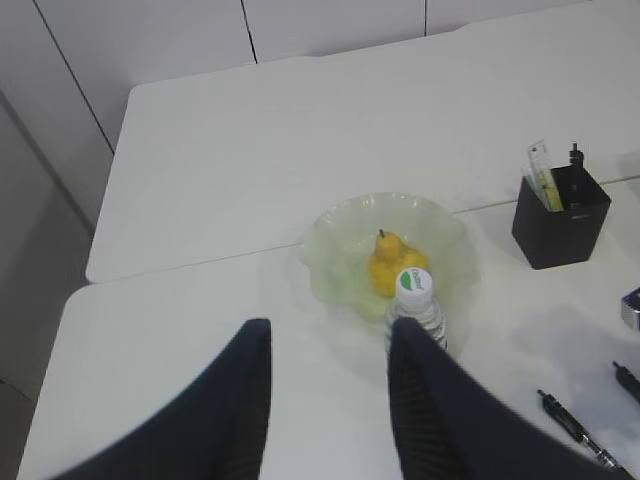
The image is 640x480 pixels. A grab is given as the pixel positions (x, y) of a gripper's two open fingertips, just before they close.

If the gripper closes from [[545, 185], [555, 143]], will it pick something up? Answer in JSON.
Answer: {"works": false, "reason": "slips"}

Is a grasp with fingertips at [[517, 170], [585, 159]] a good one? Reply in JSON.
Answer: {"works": true}

